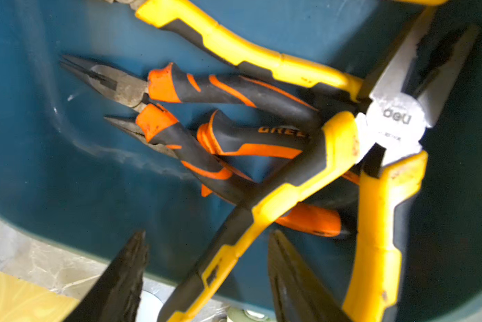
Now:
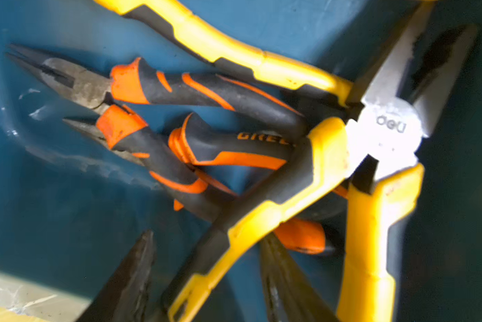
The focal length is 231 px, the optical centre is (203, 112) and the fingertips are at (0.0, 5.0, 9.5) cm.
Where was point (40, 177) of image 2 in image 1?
[85, 168]
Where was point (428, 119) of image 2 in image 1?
[431, 111]
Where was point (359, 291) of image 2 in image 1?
[368, 263]
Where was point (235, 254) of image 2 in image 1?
[258, 228]
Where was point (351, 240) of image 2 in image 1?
[362, 220]
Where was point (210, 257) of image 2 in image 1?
[237, 231]
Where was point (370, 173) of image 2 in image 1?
[378, 159]
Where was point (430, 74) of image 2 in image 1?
[434, 71]
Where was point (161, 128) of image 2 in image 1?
[189, 124]
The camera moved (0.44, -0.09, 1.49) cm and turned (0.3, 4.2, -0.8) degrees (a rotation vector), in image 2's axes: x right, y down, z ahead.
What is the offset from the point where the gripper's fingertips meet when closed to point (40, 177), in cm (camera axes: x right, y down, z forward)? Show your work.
Same point in image 1: (85, 168)
Lens distortion: small
Corrected for the turn = (85, 168) rotated by (-0.3, -4.2, 0.8) degrees = (62, 170)
Shift in x = 62 - 40 = 22 px
Pixels from centre = 62 - 203 = -141 px
Depth = (focal length · move right - pixels from centre · move ahead) / shift = (231 · 0.44 - (-141) · 1.49) / 22 = (101.64 - (-210.09)) / 22 = 311.73 / 22 = 14.2 cm
Right of the camera ≈ -10.1 cm
Down from the camera ≈ 3.8 cm
From the fingertips = (right, down, depth) - fingertips = (-10.1, 3.8, 14.2) - (0.0, 5.0, 9.5) = (-10.1, -1.2, 4.7) cm
Would the fingertips close on that exact spot? no
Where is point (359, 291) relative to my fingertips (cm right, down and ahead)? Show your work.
Same point in image 1: (368, 263)
Lens distortion: small
Corrected for the turn = (368, 263) rotated by (-0.3, -4.2, 0.8) degrees = (342, 260)
Shift in y = 260 - 291 = -31 px
Pixels from centre = 260 - 112 = 148 px
Depth = (focal length · move down - pixels from centre · move ahead) / shift = (231 · (-0.09) - 148 · 1.49) / (-31) = (-20.79 - 220.52) / (-31) = -241.31 / (-31) = 7.8 cm
Right of the camera ≈ 5.3 cm
Down from the camera ≈ 5.7 cm
From the fingertips = (right, down, depth) - fingertips = (5.3, 5.7, 7.8) - (0.0, 5.0, 9.5) = (5.3, 0.7, -1.7) cm
Would the fingertips close on that exact spot? no
